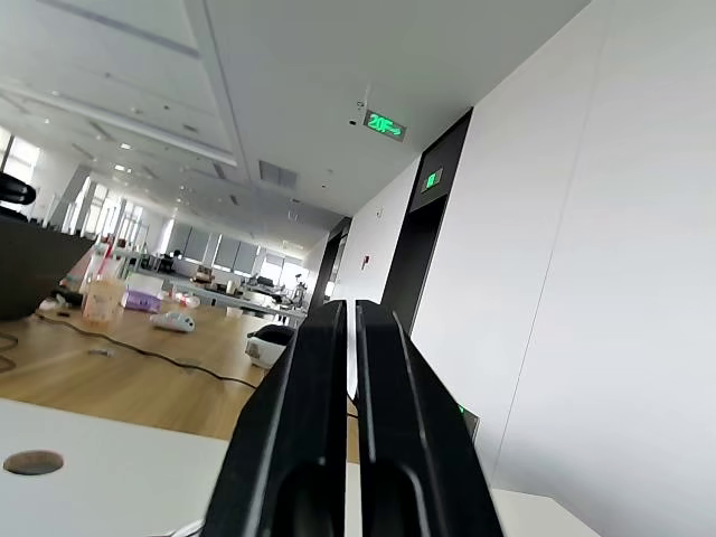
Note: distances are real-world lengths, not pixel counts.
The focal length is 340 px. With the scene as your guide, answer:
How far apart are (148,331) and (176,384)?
1.230 ft

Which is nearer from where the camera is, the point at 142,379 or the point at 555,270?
the point at 142,379

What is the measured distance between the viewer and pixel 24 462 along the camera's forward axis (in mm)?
319

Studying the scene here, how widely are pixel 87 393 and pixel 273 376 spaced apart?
0.599 m

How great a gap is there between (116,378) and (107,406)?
11.4 cm

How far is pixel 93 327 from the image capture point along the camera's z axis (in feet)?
2.745

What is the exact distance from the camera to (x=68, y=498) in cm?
29.5

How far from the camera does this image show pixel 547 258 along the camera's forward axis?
1.339 m

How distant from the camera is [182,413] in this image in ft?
1.744

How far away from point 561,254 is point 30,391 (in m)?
1.498

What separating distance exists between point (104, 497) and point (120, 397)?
0.250 metres

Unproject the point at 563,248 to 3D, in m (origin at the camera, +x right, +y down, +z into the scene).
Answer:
(0.780, -0.154, 1.281)

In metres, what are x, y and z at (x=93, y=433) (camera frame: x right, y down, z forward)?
(-0.314, 0.172, 0.405)

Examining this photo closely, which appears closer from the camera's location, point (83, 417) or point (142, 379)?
point (83, 417)

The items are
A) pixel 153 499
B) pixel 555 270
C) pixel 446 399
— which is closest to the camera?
pixel 446 399

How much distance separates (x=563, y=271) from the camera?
1.254 m

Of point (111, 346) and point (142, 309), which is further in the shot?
point (142, 309)

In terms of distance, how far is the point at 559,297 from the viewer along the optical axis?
1.240 meters

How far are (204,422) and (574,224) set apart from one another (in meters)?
1.360

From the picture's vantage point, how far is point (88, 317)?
868 mm

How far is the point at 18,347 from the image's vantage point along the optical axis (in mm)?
588

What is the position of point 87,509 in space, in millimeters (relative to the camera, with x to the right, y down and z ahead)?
(-232, 190, 290)

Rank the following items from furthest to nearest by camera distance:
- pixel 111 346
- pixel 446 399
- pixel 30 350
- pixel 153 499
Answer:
pixel 111 346 → pixel 30 350 → pixel 153 499 → pixel 446 399
